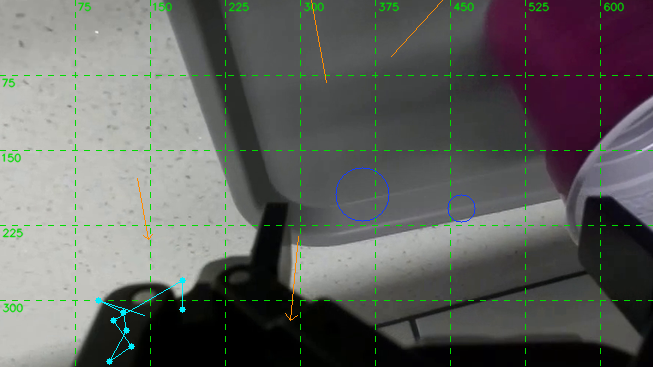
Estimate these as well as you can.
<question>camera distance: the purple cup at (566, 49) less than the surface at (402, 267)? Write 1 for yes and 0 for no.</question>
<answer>1</answer>
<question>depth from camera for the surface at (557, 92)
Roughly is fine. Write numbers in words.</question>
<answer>Nineteen centimetres.</answer>
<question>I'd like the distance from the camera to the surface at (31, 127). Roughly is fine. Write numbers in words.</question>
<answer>Twenty-six centimetres.</answer>
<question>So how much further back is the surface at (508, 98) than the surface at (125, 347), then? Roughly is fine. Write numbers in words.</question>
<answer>Twenty centimetres.</answer>
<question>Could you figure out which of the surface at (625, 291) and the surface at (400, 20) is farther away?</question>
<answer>The surface at (400, 20).</answer>
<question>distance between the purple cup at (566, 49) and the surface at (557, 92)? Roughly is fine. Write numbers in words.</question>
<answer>Two centimetres.</answer>
